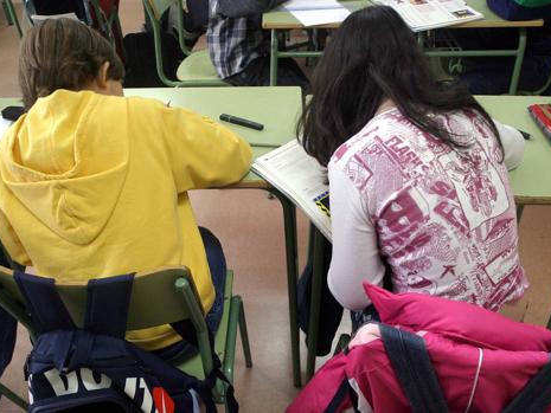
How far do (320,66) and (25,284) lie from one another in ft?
2.20

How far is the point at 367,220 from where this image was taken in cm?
90

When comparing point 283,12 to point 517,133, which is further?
point 283,12

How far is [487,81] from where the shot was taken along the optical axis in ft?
7.17

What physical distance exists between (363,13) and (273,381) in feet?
3.71

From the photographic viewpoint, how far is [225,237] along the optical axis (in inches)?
84.1

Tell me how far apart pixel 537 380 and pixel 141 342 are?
726 millimetres

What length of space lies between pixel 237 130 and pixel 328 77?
43 centimetres

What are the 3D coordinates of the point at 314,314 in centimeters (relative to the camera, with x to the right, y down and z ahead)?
(11, 30, 137)

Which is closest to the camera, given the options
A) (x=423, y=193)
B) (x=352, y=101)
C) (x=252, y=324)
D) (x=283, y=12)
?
(x=423, y=193)

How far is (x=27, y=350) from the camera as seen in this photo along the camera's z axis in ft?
5.65

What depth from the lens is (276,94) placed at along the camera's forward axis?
5.03ft

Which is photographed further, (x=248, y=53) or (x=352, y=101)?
(x=248, y=53)

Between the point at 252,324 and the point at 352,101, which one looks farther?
the point at 252,324

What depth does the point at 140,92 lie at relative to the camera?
1567mm

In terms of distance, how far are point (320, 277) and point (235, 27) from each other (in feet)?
4.31

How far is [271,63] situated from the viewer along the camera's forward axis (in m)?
2.13

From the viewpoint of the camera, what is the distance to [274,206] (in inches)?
90.3

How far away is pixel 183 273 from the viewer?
2.61ft

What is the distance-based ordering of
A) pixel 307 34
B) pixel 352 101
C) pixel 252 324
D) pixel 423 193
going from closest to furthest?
pixel 423 193
pixel 352 101
pixel 252 324
pixel 307 34

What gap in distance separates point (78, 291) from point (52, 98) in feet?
1.22

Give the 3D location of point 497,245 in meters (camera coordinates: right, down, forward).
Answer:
(0.41, 0.07, 0.91)

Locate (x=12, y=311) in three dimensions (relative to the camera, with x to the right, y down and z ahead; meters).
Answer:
(-0.47, 0.19, 0.93)
